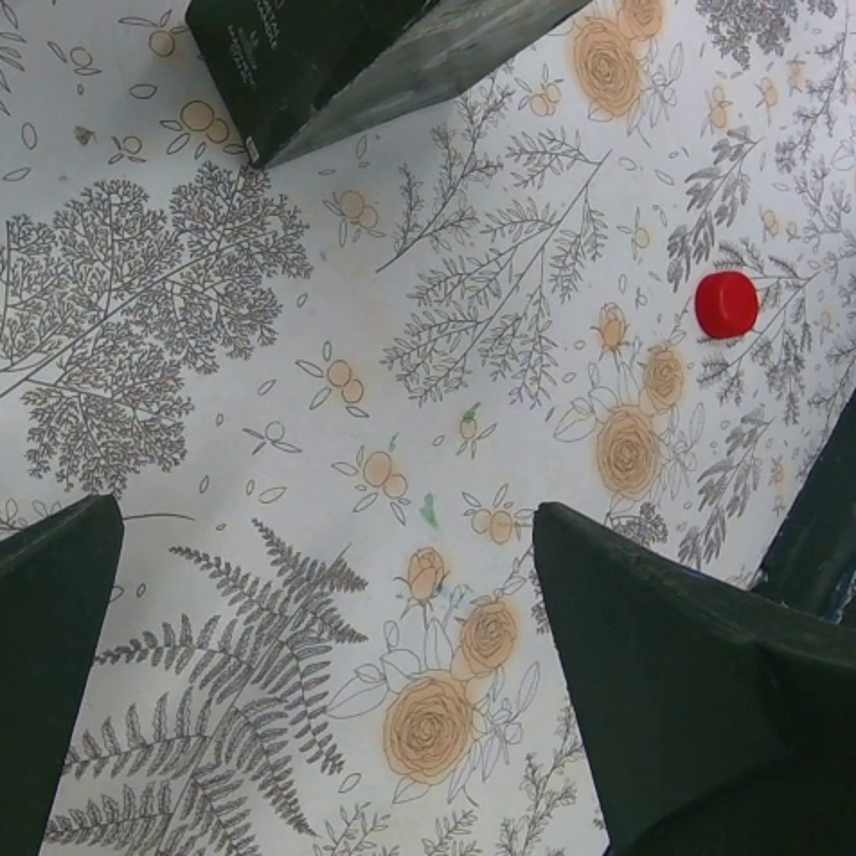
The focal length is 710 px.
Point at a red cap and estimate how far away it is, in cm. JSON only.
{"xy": [727, 294], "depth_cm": 32.9}
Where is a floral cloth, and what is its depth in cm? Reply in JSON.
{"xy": [331, 369], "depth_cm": 24.7}
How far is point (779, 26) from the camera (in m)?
0.372
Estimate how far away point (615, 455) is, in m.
0.308
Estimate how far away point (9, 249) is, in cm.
20.1
